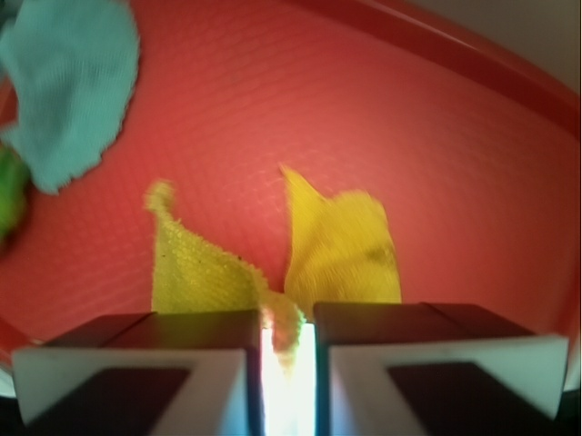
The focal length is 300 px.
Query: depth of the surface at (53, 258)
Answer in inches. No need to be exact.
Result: 7 inches or so.
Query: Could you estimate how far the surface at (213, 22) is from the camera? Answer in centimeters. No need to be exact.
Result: It's 18 centimeters away.
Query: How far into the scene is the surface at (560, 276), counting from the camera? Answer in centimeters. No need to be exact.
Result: The depth is 18 centimeters.
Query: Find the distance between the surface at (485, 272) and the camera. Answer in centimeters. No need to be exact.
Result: Estimated at 18 centimeters.
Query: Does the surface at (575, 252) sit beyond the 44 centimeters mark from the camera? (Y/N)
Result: N
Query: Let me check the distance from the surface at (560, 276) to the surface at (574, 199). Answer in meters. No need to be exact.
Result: Roughly 0.05 meters.
